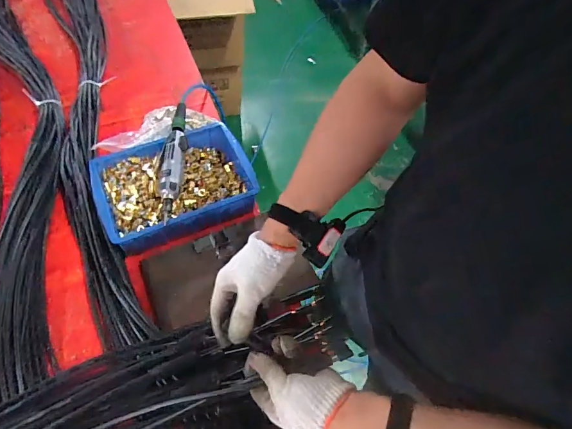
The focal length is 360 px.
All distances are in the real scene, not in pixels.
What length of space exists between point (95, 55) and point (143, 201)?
1.710 ft

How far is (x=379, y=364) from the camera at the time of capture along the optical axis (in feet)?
1.955

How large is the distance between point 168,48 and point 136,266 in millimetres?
817

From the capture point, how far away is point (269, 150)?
196.1cm

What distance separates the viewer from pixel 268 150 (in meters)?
1.954

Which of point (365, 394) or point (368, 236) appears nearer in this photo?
point (365, 394)

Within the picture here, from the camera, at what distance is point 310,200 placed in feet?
1.574

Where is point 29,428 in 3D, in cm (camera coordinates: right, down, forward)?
(-36.2, 30.1, 47.6)

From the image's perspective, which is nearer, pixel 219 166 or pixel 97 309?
pixel 97 309

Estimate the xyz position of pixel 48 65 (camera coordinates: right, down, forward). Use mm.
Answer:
(-673, -421, 962)

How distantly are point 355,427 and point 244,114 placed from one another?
175.8 centimetres

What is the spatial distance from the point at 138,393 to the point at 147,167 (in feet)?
1.367

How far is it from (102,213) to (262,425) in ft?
1.535

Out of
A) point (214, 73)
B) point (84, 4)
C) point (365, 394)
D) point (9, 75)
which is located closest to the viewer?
point (365, 394)

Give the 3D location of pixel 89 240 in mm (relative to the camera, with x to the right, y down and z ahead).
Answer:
(-372, 49, 648)

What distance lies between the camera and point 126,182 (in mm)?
679

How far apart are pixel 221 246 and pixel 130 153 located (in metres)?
0.278

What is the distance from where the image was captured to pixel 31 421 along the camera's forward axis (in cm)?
48.2

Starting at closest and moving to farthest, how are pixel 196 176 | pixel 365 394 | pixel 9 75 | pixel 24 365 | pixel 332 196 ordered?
pixel 365 394
pixel 332 196
pixel 24 365
pixel 196 176
pixel 9 75

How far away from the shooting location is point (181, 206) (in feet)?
2.223

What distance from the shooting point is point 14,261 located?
0.640 metres

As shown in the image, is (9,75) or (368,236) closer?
(368,236)

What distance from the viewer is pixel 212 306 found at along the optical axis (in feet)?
1.546
